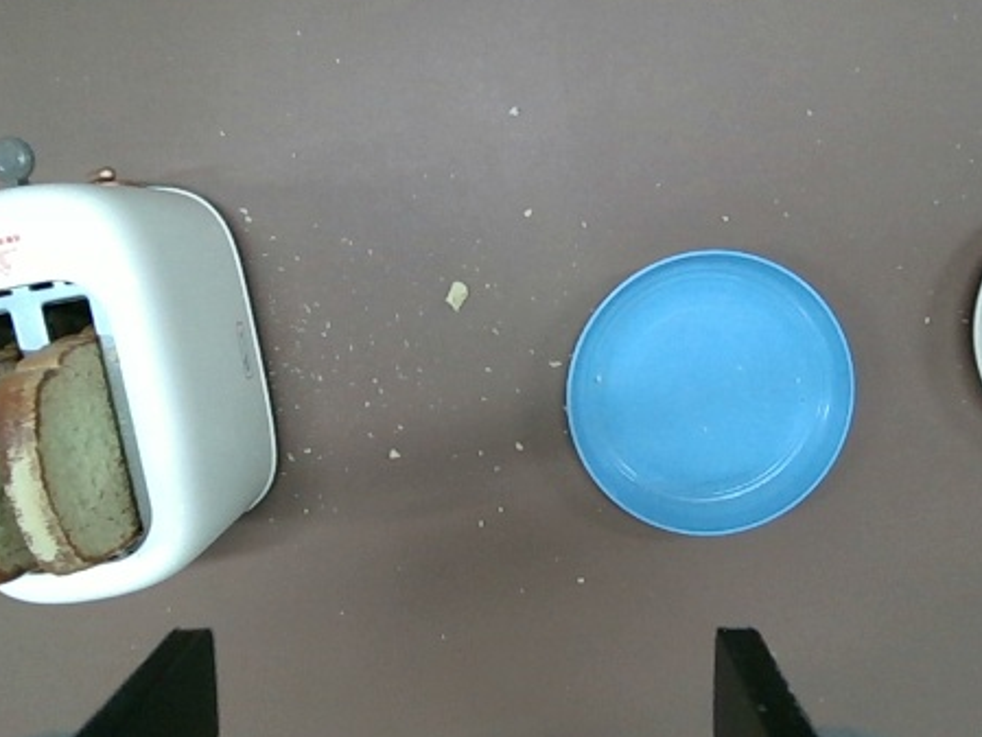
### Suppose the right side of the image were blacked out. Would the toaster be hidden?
no

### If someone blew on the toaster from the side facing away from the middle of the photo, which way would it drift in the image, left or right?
right

